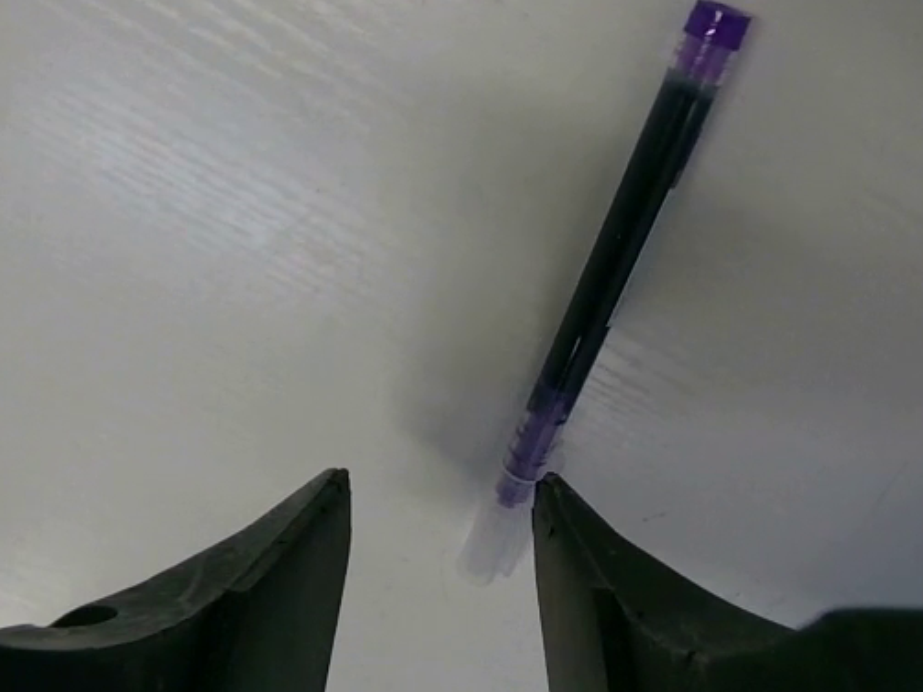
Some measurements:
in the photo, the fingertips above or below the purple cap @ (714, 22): Below
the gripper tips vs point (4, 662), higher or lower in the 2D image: Higher
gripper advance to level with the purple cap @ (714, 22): 3.9 centimetres
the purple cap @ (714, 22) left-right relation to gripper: Right
